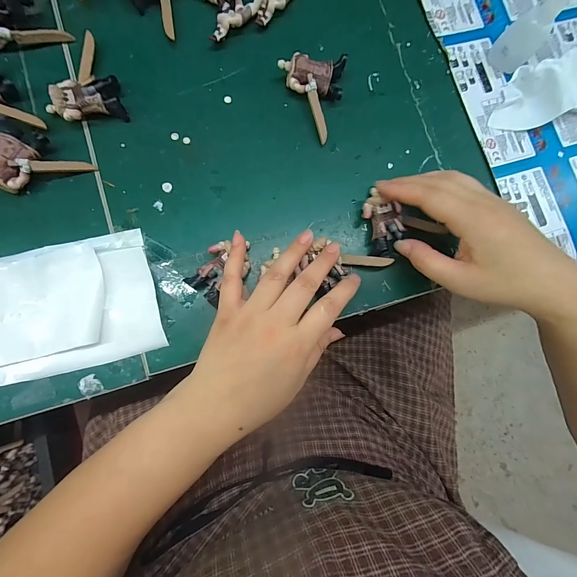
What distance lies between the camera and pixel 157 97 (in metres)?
0.284

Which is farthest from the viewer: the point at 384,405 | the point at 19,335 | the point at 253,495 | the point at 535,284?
the point at 384,405

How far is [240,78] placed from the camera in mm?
292

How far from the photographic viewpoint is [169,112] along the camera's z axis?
282 millimetres

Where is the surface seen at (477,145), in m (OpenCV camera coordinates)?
(0.188, -0.142, 0.307)

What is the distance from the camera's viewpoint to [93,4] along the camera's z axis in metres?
0.281

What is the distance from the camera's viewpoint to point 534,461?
3.267 ft

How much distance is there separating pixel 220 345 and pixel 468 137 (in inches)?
12.18

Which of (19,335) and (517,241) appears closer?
(517,241)

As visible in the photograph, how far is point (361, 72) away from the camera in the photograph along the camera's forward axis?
0.305 meters

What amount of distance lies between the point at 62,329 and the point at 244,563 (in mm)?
215

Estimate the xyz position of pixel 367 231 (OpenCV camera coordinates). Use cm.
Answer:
(7.4, -5.4, 28.9)

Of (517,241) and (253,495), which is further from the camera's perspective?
(253,495)

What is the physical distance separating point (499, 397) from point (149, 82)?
1.240 metres

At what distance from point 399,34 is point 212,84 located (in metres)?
0.197

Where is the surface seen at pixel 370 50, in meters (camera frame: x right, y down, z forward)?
(0.082, -0.238, 0.309)

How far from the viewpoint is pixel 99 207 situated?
267mm

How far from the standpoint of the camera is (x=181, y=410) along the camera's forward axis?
0.211 meters

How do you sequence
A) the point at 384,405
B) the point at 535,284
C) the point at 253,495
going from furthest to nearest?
the point at 384,405 > the point at 253,495 > the point at 535,284

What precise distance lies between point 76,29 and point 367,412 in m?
0.497

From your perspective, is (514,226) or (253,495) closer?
(514,226)

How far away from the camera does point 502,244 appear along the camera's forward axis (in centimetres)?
21.4

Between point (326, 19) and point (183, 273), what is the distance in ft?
0.939
